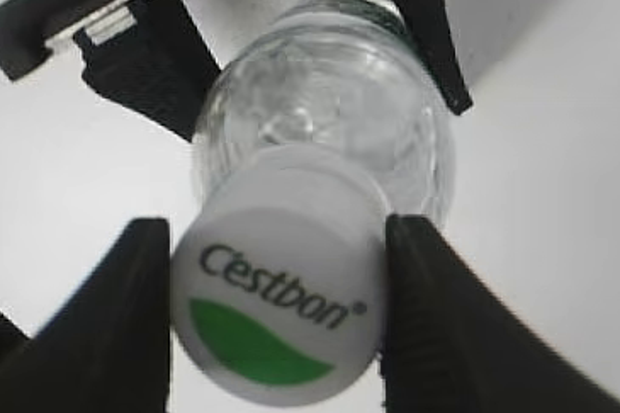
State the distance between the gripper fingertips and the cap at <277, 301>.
0.7 inches

